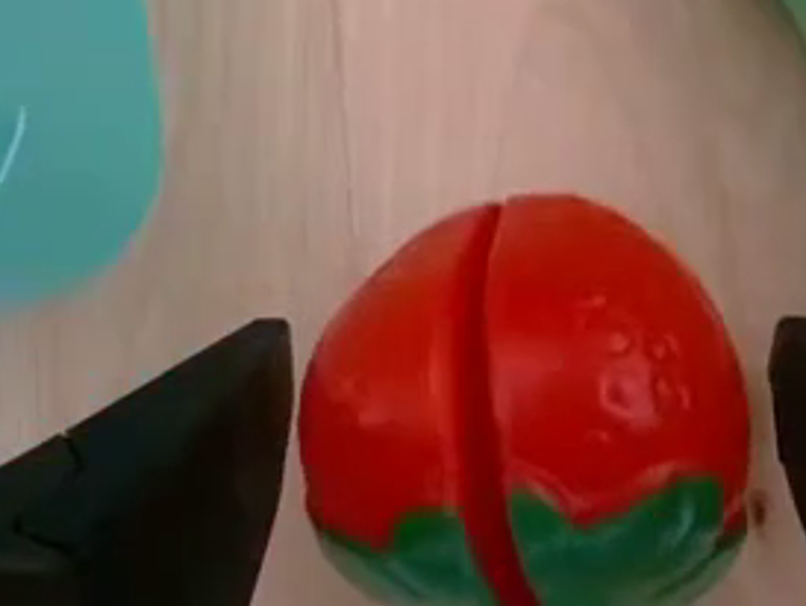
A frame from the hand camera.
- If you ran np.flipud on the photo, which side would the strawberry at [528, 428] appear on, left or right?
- right
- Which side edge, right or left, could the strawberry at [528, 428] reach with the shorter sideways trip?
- right
